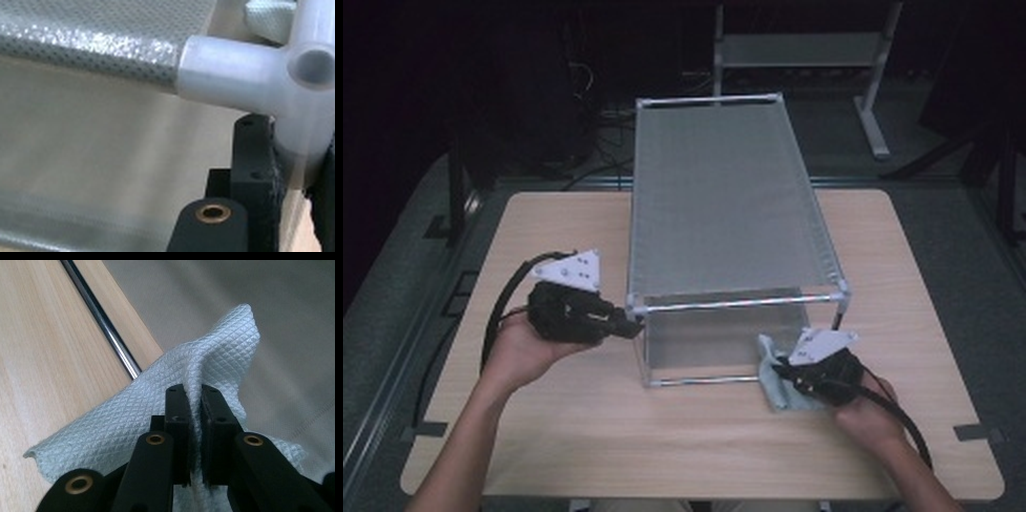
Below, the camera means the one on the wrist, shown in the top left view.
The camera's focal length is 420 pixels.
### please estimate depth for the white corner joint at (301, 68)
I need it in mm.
71 mm

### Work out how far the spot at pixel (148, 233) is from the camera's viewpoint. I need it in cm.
26.0 cm

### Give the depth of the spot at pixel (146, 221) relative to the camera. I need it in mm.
264 mm

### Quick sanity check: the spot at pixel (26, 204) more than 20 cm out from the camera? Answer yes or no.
yes

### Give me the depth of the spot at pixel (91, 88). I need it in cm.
32.5 cm

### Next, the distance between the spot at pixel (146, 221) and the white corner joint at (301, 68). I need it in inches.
8.2 in

